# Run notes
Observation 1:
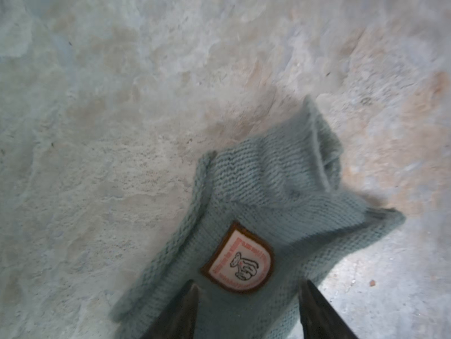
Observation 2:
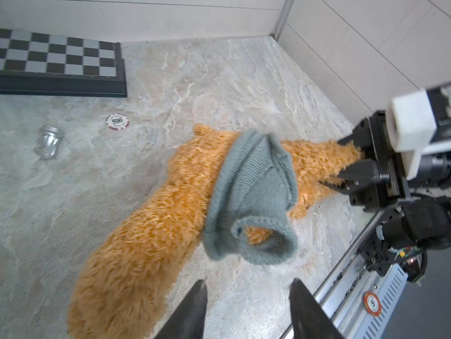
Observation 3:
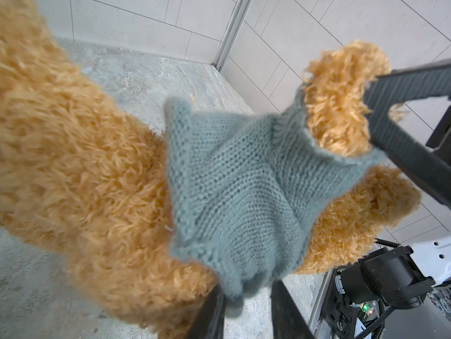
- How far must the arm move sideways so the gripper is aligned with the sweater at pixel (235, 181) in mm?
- 4 mm to the left
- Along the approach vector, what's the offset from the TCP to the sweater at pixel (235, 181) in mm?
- 10 mm
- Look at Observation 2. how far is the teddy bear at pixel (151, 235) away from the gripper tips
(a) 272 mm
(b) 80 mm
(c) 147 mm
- b
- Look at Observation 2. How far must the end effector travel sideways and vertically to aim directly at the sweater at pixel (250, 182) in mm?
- 4 mm to the right, 16 mm up
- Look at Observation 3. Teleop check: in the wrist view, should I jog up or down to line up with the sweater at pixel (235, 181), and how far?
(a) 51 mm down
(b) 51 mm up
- b
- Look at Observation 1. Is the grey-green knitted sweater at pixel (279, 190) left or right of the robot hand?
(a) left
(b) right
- b
